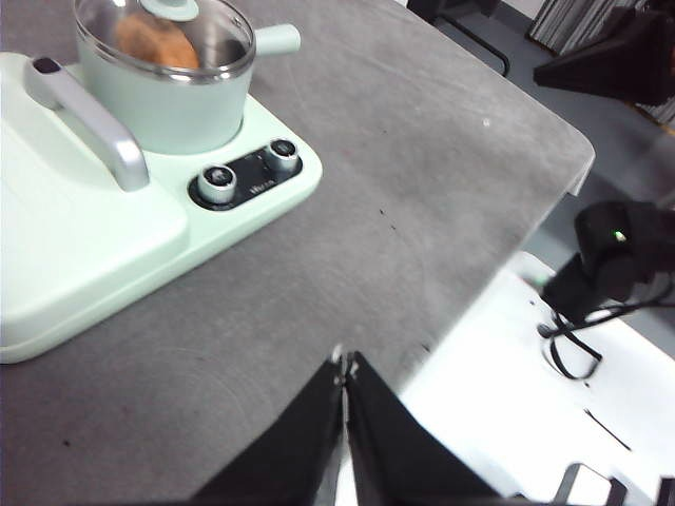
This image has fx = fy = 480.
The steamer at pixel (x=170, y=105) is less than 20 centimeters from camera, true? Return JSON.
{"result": false}
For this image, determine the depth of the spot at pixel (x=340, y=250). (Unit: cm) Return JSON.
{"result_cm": 53.7}
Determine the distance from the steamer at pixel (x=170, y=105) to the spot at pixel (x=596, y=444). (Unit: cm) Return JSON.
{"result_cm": 51.9}
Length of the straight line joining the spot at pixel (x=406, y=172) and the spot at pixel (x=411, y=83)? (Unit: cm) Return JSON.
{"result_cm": 23.0}
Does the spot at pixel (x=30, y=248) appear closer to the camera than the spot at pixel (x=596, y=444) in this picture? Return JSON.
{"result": true}
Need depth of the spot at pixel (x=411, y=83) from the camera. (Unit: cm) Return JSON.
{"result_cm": 80.8}
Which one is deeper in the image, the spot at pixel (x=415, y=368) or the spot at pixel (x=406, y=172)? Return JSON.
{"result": "spot at pixel (x=406, y=172)"}
